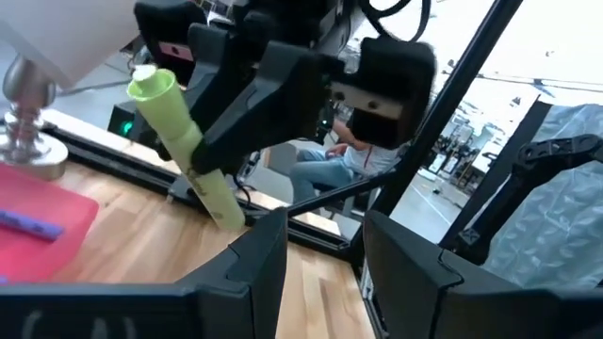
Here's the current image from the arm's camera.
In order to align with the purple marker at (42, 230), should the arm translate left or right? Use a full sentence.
Compared with the jaws, the purple marker at (42, 230) is off to the left.
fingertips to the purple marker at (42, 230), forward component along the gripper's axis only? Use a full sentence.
The fingertips would come level with the purple marker at (42, 230) after a forward move of 24.2 cm.
